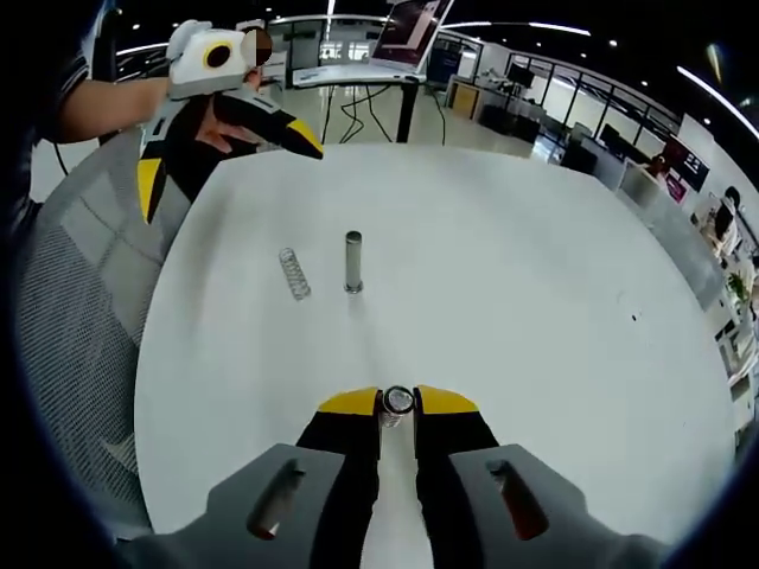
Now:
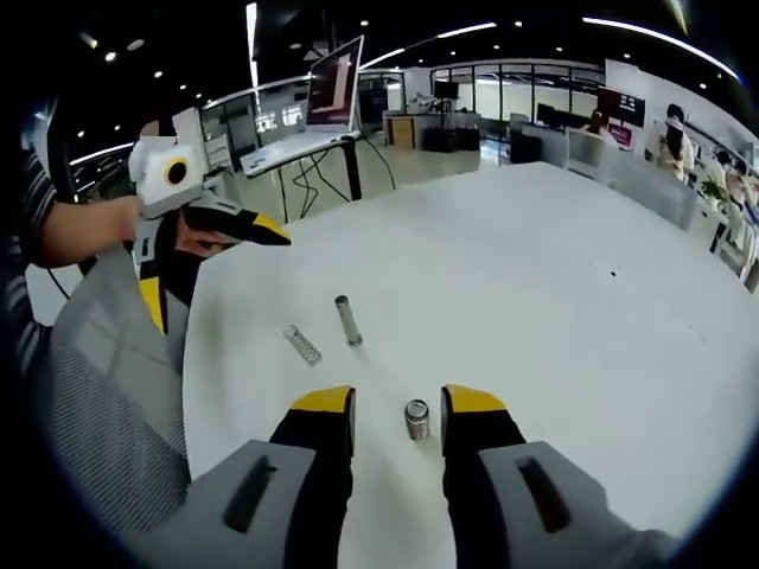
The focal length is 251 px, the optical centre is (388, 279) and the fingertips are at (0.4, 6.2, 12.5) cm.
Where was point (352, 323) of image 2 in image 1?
[357, 265]
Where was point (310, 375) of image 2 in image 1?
[293, 310]
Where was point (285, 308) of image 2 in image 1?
[291, 230]
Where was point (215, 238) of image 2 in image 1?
[241, 135]
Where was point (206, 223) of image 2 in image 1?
[237, 117]
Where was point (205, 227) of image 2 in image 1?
[234, 121]
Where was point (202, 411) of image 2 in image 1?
[169, 319]
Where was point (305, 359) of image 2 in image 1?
[292, 290]
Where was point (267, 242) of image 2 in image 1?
[297, 150]
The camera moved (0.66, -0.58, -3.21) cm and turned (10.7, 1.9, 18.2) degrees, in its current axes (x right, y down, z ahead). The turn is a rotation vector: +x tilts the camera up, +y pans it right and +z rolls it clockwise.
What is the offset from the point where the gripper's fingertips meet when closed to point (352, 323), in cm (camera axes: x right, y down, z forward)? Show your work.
Same point in image 1: (357, 265)
Lens distortion: small
Corrected for the turn = (357, 265) rotated by (-10.7, -1.9, -18.2) degrees = (353, 323)
Disparity in x = 353 - 352 = 1 px, too small to triangulate
Depth ~ 22.9 cm
Right of the camera = (x - centre x) * depth / focal length = (352 - 388) * 22.9 / 251 = -3.3 cm
Down from the camera = (y - centre y) * depth / focal length = (323 - 279) * 22.9 / 251 = 4.0 cm
Offset = (right, down, depth) - fingertips = (-3.3, 4.0, 22.9) - (0.4, 6.2, 12.5) = (-3.7, -2.2, 10.4) cm
If I closed now, would that point be between the fingertips? no
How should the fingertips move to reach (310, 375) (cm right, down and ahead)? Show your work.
Same point in image 1: (293, 310)
Lens distortion: too large to triangulate
Depth ~ 22.0 cm
Right of the camera ~ -7.5 cm
Down from the camera ~ 9.1 cm
Offset = (right, down, depth) - fingertips = (-7.5, 9.1, 22.0) - (0.4, 6.2, 12.5) = (-7.9, 2.9, 9.5) cm
If I closed now, would that point be between the fingertips? no
